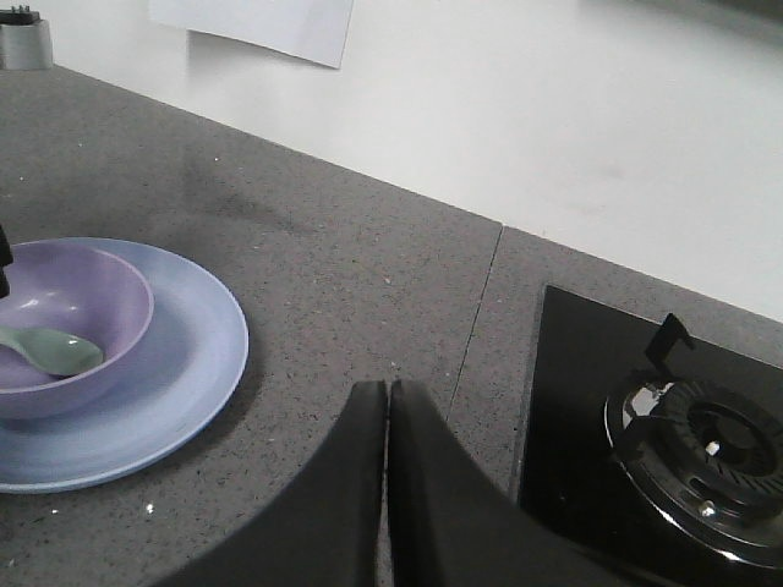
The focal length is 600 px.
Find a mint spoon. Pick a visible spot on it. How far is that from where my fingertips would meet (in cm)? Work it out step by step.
Where the fingertips would meet: at (391, 423), depth ≈ 12.0 cm
Mint spoon: at (61, 354), depth ≈ 40.0 cm
Forward = object depth - fingertip depth = 40.0 - 12.0 = 28.0 cm
Right of the fingertips ≈ -21.6 cm
Down from the fingertips ≈ 2.4 cm
Total distance = sqrt(forward^2 + right^2 + down^2) = sqrt(28.0^2 + (-21.6)^2 + 2.4^2) = 35.4 cm
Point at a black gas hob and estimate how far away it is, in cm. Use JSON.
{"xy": [653, 449], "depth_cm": 45.4}
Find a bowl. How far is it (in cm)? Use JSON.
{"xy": [80, 290], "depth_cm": 43.6}
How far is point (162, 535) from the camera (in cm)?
34.1
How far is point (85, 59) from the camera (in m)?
0.77
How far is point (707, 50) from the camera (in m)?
0.57
